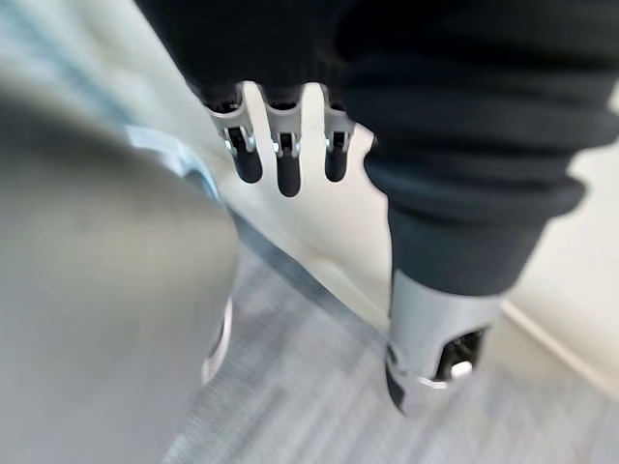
distance camera the point at (531, 420) It's roughly 0.797 m from the lens.
depth from camera for the point at (593, 156) Depth: 0.262 m.
quick q: the point at (15, 260) farther from cam than the point at (411, 372)? Return a boolean. False
